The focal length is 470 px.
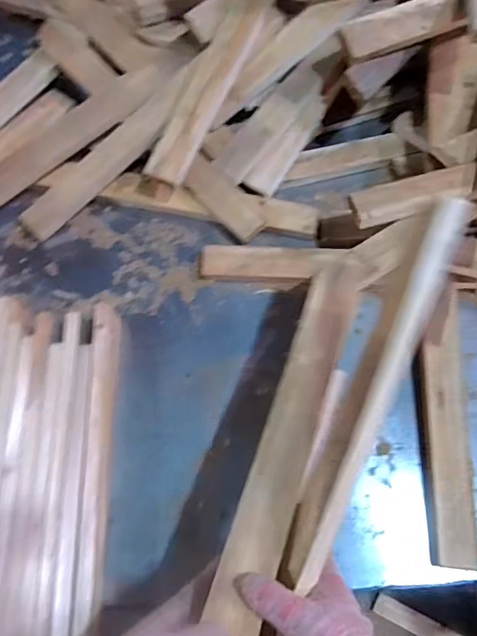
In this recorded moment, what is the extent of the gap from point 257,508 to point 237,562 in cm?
4.8

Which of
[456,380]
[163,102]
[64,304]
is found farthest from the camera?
[163,102]

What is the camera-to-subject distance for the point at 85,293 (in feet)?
2.264

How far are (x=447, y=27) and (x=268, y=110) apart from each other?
28.9 cm

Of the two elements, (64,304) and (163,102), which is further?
(163,102)

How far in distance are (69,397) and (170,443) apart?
0.136 meters

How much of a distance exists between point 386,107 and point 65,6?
24.36 inches

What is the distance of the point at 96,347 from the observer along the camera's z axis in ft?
1.967

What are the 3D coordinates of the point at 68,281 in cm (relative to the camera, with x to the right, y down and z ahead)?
(-25.2, -5.2, 70.2)

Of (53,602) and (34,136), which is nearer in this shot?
(53,602)

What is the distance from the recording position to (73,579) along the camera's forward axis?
1.583 ft

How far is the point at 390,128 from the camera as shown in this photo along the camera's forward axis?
808mm

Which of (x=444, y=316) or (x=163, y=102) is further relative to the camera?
(x=163, y=102)

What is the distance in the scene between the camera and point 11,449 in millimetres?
544

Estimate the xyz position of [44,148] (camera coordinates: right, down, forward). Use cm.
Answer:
(-30.5, -26.3, 76.1)

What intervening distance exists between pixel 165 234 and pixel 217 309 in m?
0.154

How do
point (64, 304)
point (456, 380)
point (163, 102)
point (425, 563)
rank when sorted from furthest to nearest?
point (163, 102) > point (64, 304) > point (456, 380) > point (425, 563)

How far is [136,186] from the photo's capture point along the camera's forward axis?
2.466 feet

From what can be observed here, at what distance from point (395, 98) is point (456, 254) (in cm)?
33.5

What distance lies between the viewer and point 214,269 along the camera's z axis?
0.691 metres

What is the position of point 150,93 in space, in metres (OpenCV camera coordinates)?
(-0.138, -0.351, 0.764)

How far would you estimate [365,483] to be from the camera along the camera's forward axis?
0.577 meters

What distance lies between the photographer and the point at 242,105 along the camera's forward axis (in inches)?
29.87
